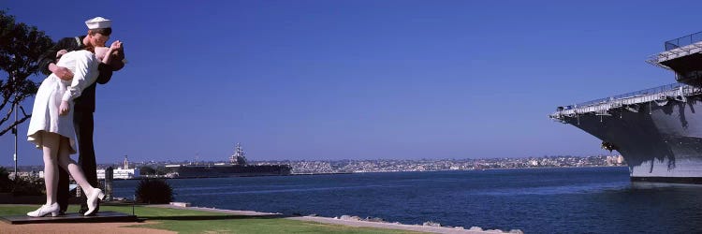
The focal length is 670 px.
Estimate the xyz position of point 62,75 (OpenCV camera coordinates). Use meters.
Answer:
(-5.69, -0.82, 13.28)

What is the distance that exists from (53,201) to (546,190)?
69915mm

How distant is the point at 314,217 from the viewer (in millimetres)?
16812

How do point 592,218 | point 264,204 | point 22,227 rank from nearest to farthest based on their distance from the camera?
point 22,227 < point 592,218 < point 264,204

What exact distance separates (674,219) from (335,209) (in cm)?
2456

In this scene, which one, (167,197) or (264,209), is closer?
(167,197)

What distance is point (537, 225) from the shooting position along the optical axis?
109 feet

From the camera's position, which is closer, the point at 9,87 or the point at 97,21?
the point at 97,21

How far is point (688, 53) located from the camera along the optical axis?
1811 inches

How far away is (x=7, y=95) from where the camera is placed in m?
33.7

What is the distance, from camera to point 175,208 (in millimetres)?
21922

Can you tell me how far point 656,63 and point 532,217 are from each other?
2130 centimetres

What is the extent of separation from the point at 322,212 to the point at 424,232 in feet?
115

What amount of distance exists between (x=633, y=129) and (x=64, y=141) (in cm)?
5792

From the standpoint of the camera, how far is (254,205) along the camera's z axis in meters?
57.6

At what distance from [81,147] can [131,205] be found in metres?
10.2

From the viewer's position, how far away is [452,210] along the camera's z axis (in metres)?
46.8

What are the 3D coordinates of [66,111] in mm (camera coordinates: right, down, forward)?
(-5491, -100, 13031)

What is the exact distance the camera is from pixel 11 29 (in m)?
31.2

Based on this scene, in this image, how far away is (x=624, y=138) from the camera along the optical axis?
6606 centimetres

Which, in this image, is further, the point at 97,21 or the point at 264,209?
the point at 264,209

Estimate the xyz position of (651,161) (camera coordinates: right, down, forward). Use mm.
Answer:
(29657, 4382, 66438)

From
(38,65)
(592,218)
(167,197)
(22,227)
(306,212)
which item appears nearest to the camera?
(22,227)
